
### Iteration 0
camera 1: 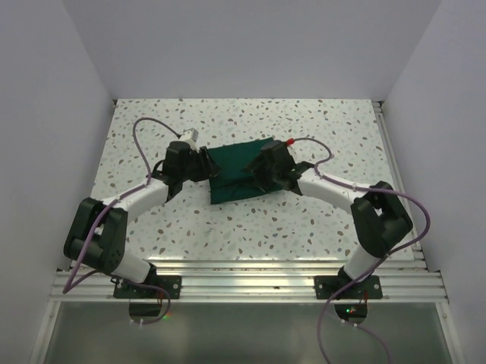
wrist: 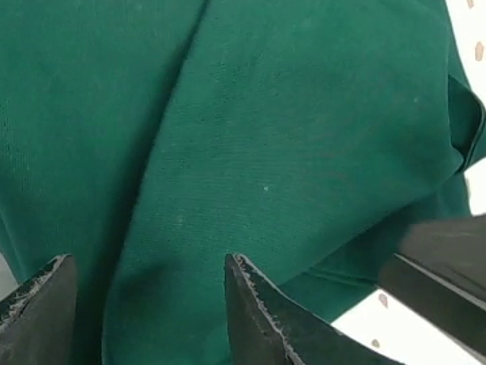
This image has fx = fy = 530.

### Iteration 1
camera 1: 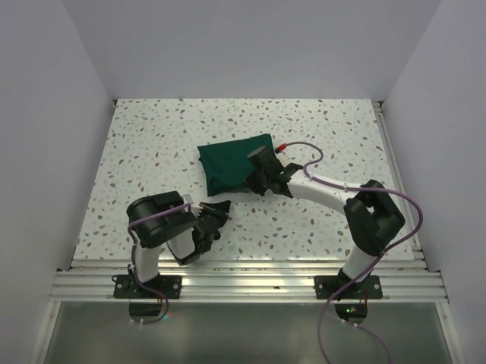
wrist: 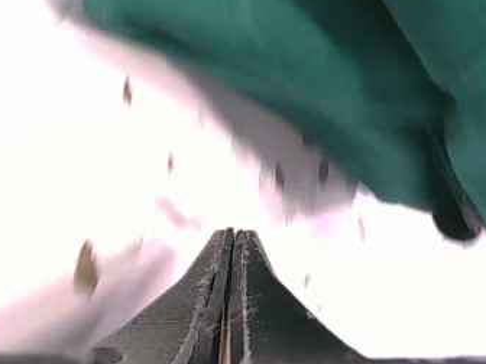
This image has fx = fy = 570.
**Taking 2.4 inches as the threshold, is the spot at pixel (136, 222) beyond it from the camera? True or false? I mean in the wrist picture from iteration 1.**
True.

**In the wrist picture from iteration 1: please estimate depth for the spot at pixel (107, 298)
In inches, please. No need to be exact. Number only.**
5

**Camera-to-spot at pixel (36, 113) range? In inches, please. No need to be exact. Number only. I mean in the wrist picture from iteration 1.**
5

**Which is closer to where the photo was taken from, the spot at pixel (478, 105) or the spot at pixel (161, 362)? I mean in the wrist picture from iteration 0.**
spot at pixel (161, 362)

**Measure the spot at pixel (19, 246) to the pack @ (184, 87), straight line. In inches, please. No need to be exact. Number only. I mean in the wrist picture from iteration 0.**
3

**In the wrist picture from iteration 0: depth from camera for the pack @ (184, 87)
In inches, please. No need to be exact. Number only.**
7

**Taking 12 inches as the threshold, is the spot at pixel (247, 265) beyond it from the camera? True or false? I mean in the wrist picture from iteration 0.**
False.

